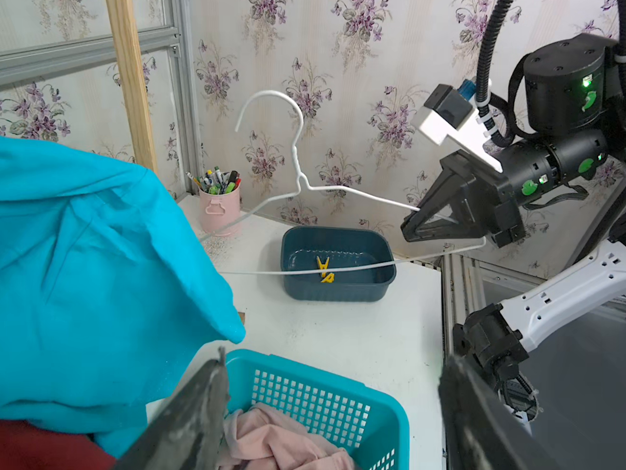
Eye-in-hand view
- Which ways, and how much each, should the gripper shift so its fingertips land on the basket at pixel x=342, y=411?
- 1.0 cm right, 36.6 cm down and 20.5 cm forward to get there.
